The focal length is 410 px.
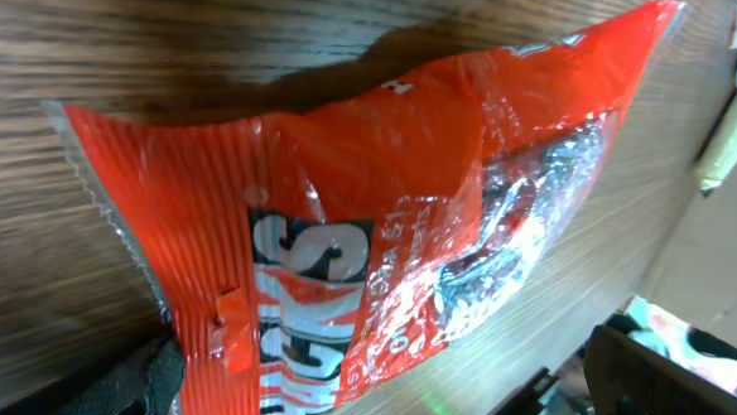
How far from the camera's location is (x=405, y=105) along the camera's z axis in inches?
3.22

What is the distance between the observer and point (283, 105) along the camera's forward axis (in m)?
0.089

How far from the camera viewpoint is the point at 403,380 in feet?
0.661

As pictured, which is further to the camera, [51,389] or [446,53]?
[446,53]

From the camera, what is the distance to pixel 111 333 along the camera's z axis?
89 mm

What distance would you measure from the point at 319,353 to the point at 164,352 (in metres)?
0.034

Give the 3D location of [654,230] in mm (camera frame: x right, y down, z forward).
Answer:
(363, 29, 503)

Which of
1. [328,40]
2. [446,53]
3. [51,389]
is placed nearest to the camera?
[51,389]

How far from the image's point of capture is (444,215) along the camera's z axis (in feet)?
0.261

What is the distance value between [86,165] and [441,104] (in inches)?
2.59

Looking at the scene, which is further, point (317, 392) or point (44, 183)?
point (317, 392)

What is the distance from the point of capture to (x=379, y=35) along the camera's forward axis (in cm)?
9.7

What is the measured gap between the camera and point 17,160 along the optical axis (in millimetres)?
65

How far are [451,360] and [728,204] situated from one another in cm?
59.3

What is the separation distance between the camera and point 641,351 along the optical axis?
76 mm

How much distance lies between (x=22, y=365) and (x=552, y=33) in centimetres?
17.5

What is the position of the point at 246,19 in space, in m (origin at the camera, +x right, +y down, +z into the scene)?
(-0.023, -0.035, 0.076)

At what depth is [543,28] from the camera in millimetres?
140

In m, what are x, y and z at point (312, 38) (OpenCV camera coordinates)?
(-0.012, -0.036, 0.086)

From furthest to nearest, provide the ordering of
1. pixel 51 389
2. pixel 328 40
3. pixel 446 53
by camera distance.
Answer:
pixel 446 53 → pixel 328 40 → pixel 51 389

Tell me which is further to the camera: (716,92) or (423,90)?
(716,92)

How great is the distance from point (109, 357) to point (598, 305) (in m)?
0.528

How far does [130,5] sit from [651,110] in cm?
30.8
